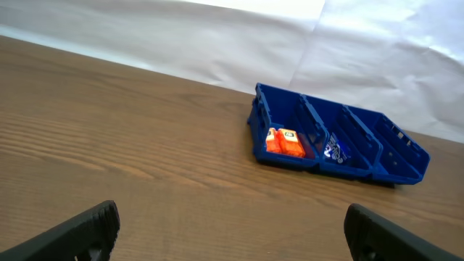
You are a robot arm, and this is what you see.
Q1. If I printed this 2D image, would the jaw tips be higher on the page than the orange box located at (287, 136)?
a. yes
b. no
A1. b

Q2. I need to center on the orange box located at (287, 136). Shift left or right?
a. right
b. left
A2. a

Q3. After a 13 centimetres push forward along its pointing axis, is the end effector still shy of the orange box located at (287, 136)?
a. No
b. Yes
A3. b

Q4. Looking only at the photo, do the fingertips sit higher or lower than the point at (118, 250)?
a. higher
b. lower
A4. a

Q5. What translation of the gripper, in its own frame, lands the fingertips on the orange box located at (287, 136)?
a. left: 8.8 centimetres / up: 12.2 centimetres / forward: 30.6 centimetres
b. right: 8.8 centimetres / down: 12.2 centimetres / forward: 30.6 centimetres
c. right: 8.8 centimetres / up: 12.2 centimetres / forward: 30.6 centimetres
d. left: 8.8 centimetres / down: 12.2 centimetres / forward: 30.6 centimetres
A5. b

